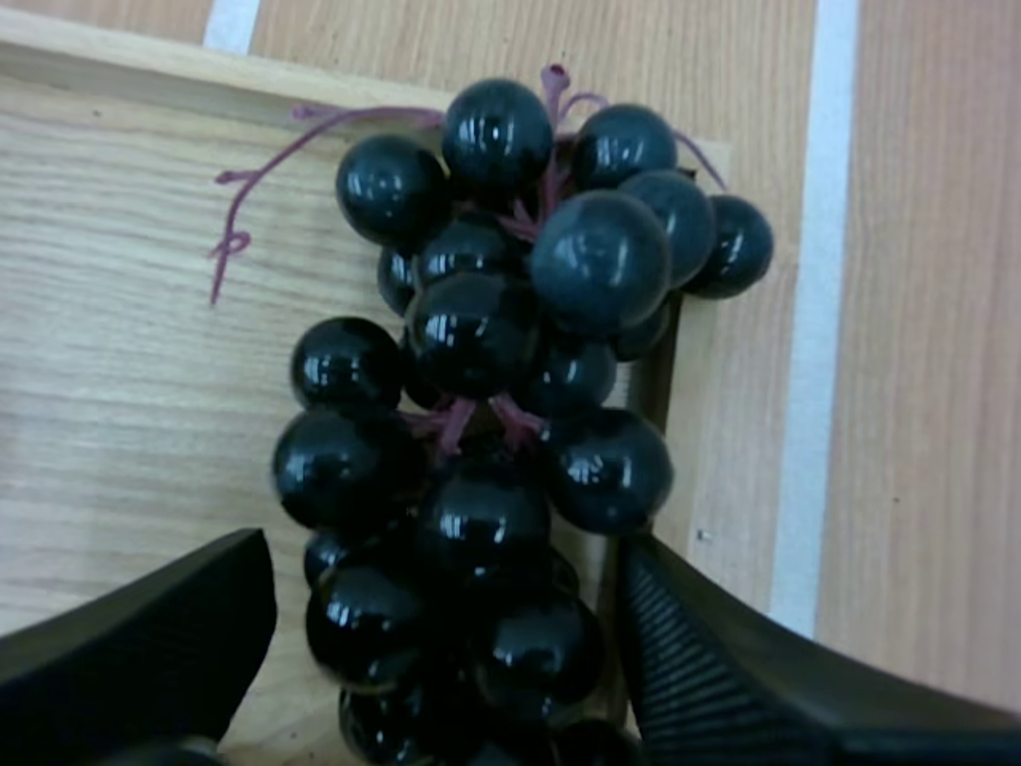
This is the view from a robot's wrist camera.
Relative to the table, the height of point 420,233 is four centimetres.
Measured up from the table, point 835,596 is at zero centimetres.
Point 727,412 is zero centimetres above the table.
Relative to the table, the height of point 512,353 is six centimetres.
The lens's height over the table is fifteen centimetres.
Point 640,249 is seven centimetres above the table.
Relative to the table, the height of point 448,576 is five centimetres.
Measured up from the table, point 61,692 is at eight centimetres.
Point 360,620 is six centimetres above the table.
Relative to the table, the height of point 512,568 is five centimetres.
